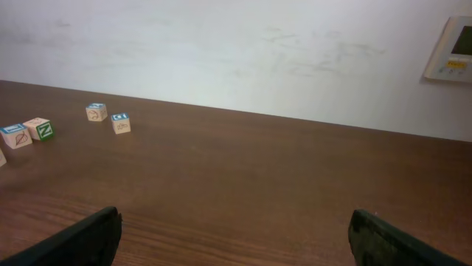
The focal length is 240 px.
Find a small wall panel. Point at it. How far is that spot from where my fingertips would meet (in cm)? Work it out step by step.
Where the fingertips would meet: at (233, 220), depth ~ 9.5 cm
Small wall panel: at (450, 50), depth ~ 49.2 cm
Ahead = object depth - fingertip depth = 49.2 - 9.5 = 39.7 cm
Right of the fingertips ~ 45.0 cm
Down from the fingertips ~ -20.4 cm
Distance = sqrt(ahead**2 + right**2 + down**2) = sqrt(39.7**2 + 45.0**2 + (-20.4)**2) = 63.4 cm
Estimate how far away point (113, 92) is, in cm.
67.4
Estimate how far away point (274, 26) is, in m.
0.532
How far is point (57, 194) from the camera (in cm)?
32.9
